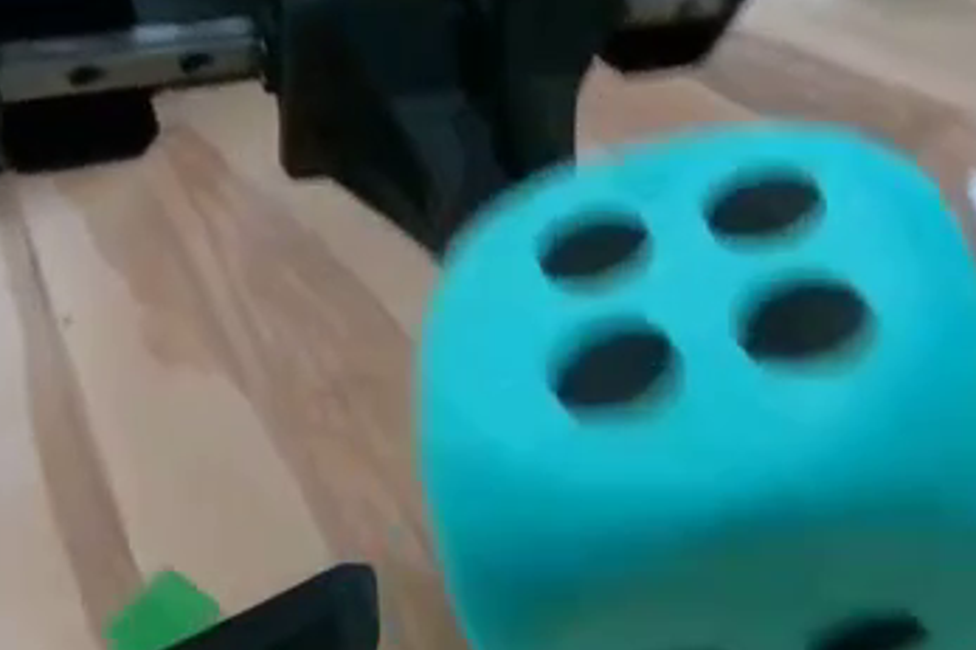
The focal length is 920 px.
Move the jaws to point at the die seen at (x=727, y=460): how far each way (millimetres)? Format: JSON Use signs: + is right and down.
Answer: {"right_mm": 0, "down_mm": -20}
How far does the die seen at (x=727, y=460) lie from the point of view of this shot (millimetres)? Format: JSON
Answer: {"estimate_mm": 97}
